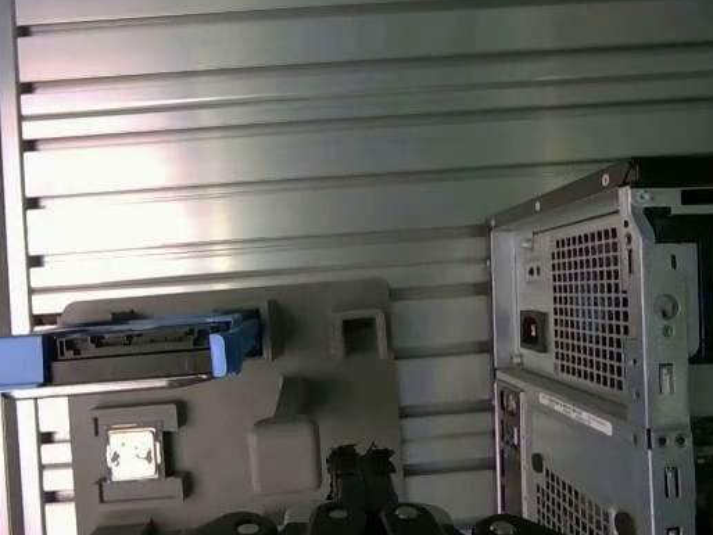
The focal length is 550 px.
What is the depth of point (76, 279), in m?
0.371
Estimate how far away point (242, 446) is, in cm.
36.3
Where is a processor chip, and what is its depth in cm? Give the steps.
Location: (133, 446)
Endpoints: (131, 425), (134, 479)
Apparent span = √((134 - 131)² + (479 - 425)²) = 54 px
True span ≈ 3.5 cm
Depth = focal length · true span / apparent span = 550 · 3.5 / 54 = 35.6 cm
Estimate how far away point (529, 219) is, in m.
0.312
